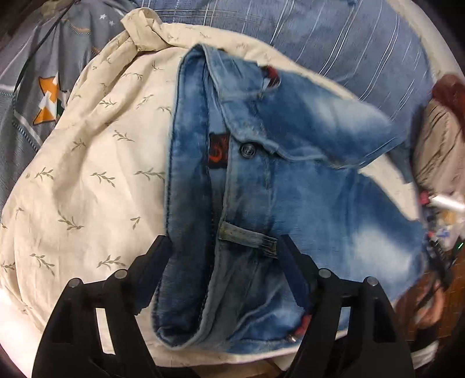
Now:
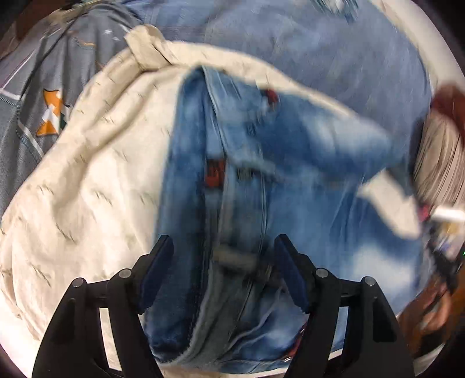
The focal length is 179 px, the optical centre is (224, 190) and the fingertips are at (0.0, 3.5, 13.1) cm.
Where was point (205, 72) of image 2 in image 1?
[205, 51]
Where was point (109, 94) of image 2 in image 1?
[107, 77]
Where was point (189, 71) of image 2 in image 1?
[188, 51]
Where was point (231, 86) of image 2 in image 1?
[232, 65]
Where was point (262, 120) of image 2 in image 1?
[264, 98]
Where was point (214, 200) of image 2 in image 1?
[218, 176]
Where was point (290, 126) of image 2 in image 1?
[291, 105]
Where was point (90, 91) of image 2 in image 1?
[87, 75]
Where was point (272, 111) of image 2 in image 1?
[273, 88]
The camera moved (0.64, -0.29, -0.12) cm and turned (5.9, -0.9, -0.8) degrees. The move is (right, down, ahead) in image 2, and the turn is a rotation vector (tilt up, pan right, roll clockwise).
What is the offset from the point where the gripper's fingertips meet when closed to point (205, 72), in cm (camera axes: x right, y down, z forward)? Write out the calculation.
Same point in image 1: (205, 51)
Lens distortion: too large to triangulate
Depth ≈ 20.9 cm
Right of the camera ≈ -2.6 cm
Down from the camera ≈ -16.5 cm
Offset = (right, down, depth) - fingertips = (-2.6, -16.5, 20.9) - (0.0, 3.5, 13.1) = (-2.6, -20.0, 7.8) cm
If I closed now, would that point be between the fingertips? no
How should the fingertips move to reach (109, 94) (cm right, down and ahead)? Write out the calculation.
Same point in image 1: (107, 77)
Lens distortion: too large to triangulate
Depth ≈ 16.3 cm
Right of the camera ≈ -14.1 cm
Down from the camera ≈ -11.8 cm
Offset = (right, down, depth) - fingertips = (-14.1, -11.8, 16.3) - (0.0, 3.5, 13.1) = (-14.1, -15.3, 3.2) cm
If I closed now, would that point be between the fingertips? no
